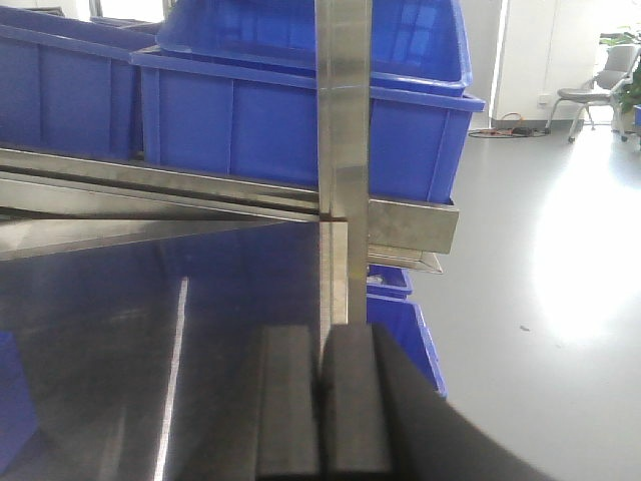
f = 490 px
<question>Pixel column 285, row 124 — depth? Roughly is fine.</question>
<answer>Roughly 27 in from the viewpoint.</answer>
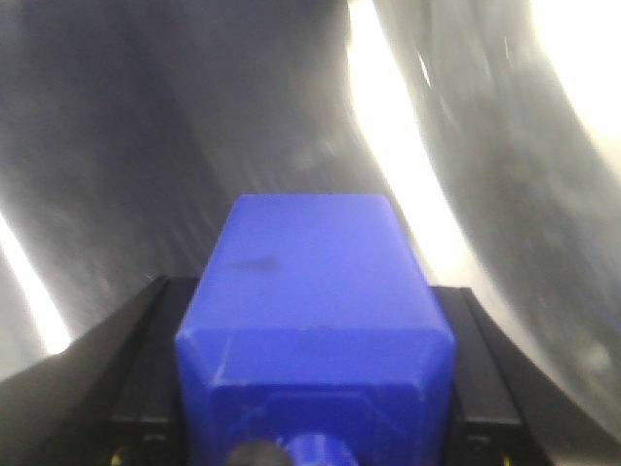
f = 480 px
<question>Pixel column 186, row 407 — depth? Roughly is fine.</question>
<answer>Roughly 3 in from the viewpoint.</answer>
